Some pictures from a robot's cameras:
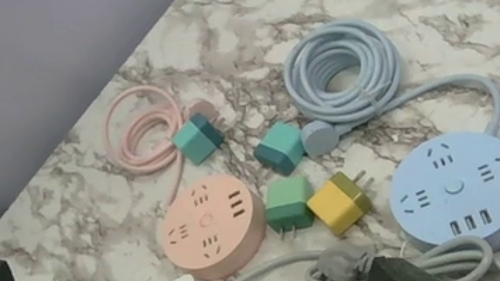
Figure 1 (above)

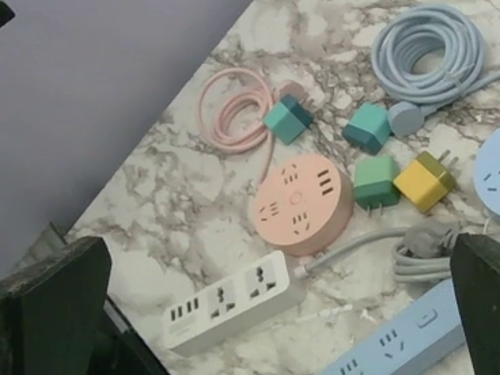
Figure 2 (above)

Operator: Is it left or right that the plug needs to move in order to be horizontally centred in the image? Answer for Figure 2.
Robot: Left
